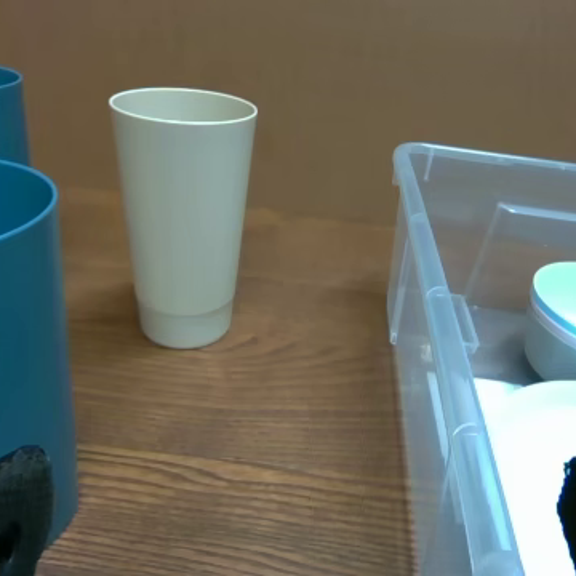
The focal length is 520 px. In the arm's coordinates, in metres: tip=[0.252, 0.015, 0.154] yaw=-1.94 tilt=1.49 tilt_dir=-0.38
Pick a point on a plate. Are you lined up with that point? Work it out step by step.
Plate: pixel (559, 421)
Spot straight below the gripper: below the image
Gap right in the image ≈ 0.172 m
Gap up in the image ≈ 0.167 m
Image right, in the arm's axes = (cos(yaw), sin(yaw)) = (cos(-1.94), sin(-1.94)) = (-0.361, -0.933)
Image up, in the arm's axes = (-sin(yaw), cos(yaw)) = (0.933, -0.361)
Move = gap right × image right + gap up × image up = 0.172 × (-0.361, -0.933) + 0.167 × (0.933, -0.361) = (0.094, -0.221) m
New position = tip + move = (0.252, 0.015) + (0.094, -0.221) = (0.346, -0.206) m
Distance to move = √(0.094² + (-0.221)²) = 0.240 m
Lined up (within 0.02 m)? 0.240 ≥ 0.02, so no
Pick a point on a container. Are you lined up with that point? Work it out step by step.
Container: pixel (503, 215)
Spot straight below the gripper: below the image
Gap right in the image ≈ 0.169 m
Gap up in the image ≈ 0.333 m
Image right, in the arm's axes = (cos(yaw), sin(yaw)) = (cos(-1.94), sin(-1.94)) = (-0.361, -0.933)
Image up, in the arm's axes = (-sin(yaw), cos(yaw)) = (0.933, -0.361)
Move = gap right × image right + gap up × image up = 0.169 × (-0.361, -0.933) + 0.333 × (0.933, -0.361) = (0.250, -0.278) m
New position = tip + move = (0.252, 0.015) + (0.250, -0.278) = (0.502, -0.263) m
Distance to move = √(0.250² + (-0.278)²) = 0.374 m
Lined up (within 0.02 m)? 0.374 ≥ 0.02, so no
